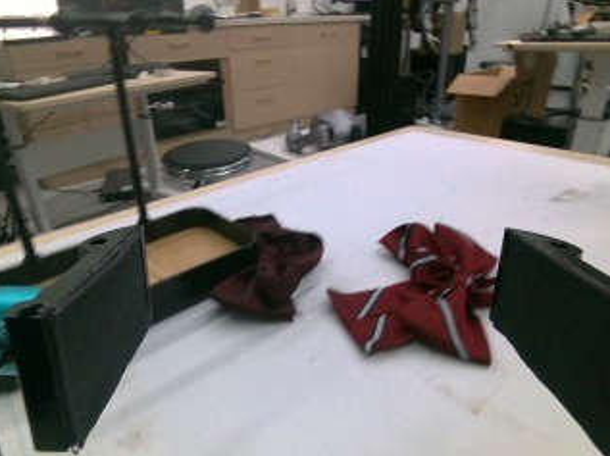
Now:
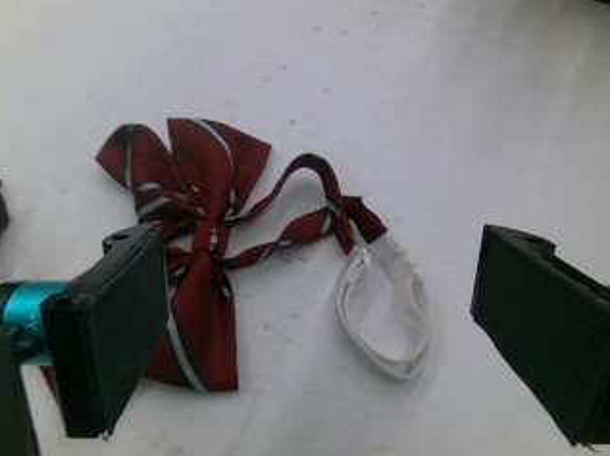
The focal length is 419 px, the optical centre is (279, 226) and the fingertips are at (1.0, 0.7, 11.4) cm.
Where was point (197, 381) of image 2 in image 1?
[463, 353]
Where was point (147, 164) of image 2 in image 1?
[421, 240]
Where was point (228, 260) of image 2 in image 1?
[475, 294]
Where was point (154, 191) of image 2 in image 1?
[425, 252]
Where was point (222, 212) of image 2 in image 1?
[472, 271]
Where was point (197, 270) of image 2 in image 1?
[458, 293]
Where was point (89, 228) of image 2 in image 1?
[370, 273]
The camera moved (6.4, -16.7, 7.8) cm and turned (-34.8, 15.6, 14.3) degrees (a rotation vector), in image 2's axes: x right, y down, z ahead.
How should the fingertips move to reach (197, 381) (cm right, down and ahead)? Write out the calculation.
In image 1: (463, 353)
Lens distortion: small
Corrected for the turn = (463, 353) rotated by (34.8, -15.6, -14.3) degrees = (332, 58)
Disparity in y = 58 - 381 = -323 px
Pixels from centre = 58 - 226 = -168 px
Depth = (focal length * move down - pixels from centre * move ahead) / disparity = (419 * (-16.7) - (-168) * 7.8) / (-323) = (-6997.3 - (-1310.4)) / (-323) = -5686.9 / (-323) = 17.6 cm
Right of the camera = (x - centre x) * depth / focal length = (197 - 279) * 17.6 / 419 = -3.4 cm
Down from the camera = (y - centre y) * depth / focal length = (381 - 226) * 17.6 / 419 = 6.5 cm
Offset = (right, down, depth) - fingertips = (-3.4, 6.5, 17.6) - (1.0, 0.7, 11.4) = (-4.4, 5.8, 6.2) cm
Between the fingers? no
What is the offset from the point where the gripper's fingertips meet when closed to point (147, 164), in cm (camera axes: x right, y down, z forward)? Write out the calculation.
In image 1: (421, 240)
Lens distortion: small
Corrected for the turn = (421, 240) rotated by (34.8, -15.6, -14.3) degrees = (279, -65)
Disparity in y = -65 - 164 = -229 px
Pixels from centre = -65 - 226 = -291 px
Depth = (focal length * move down - pixels from centre * move ahead) / disparity = (419 * (-16.7) - (-291) * 7.8) / (-229) = (-6997.3 - (-2269.8)) / (-229) = -4727.5 / (-229) = 20.6 cm
Right of the camera = (x - centre x) * depth / focal length = (147 - 279) * 20.6 / 419 = -6.5 cm
Down from the camera = (y - centre y) * depth / focal length = (164 - 226) * 20.6 / 419 = -3.0 cm
Offset = (right, down, depth) - fingertips = (-6.5, -3.0, 20.6) - (1.0, 0.7, 11.4) = (-7.5, -3.7, 9.2) cm
Between the fingers? no
